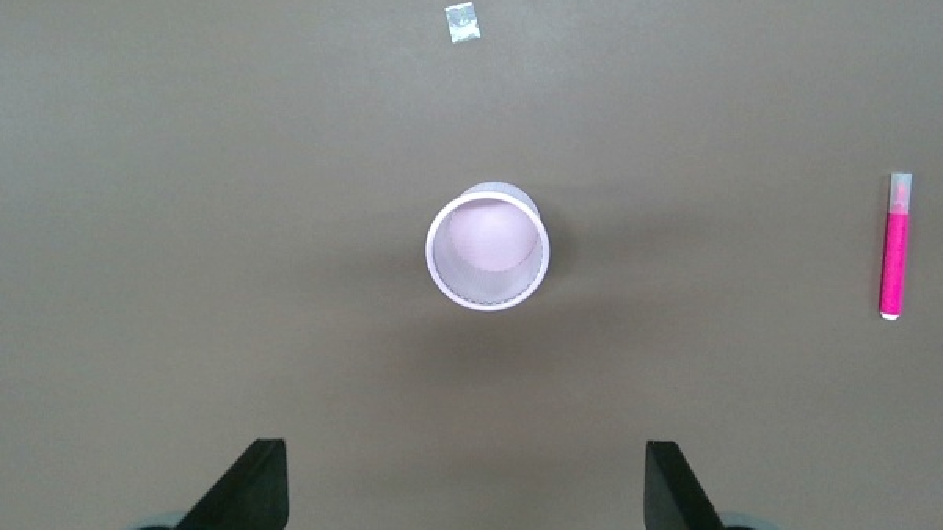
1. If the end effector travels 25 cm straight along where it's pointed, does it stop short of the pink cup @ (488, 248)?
Yes.
